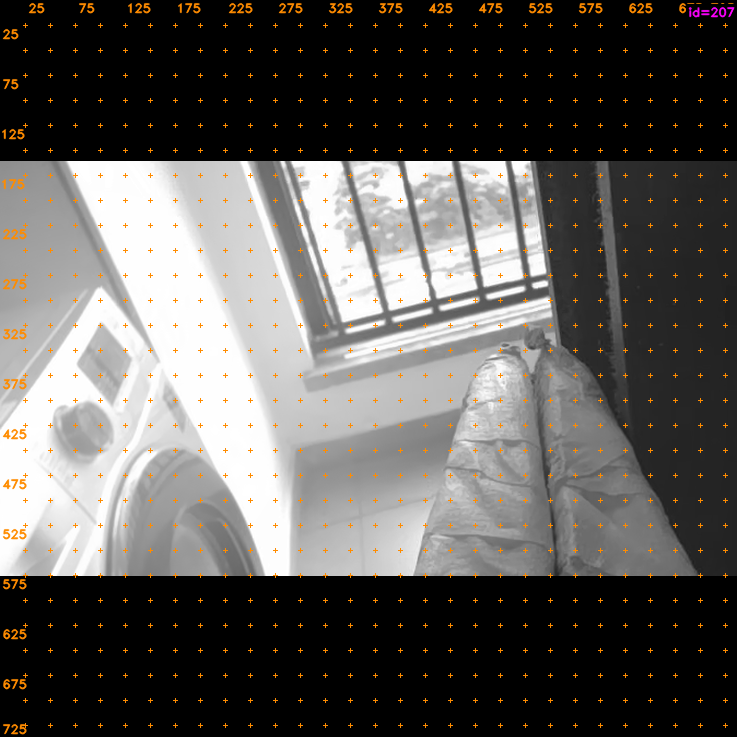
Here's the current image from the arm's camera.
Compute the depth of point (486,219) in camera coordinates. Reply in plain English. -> From where the picture was taken, point (486,219) is about 2.10 metres away.
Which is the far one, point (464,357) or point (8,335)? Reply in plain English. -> Measured from the camera, the farther of point (464,357) and point (8,335) is point (464,357).
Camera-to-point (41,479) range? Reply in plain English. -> The estimated depth of point (41,479) from the camera is 0.74 metres.
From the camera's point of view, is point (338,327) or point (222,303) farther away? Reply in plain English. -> As for point (222,303) and point (338,327), the farther away is point (338,327).
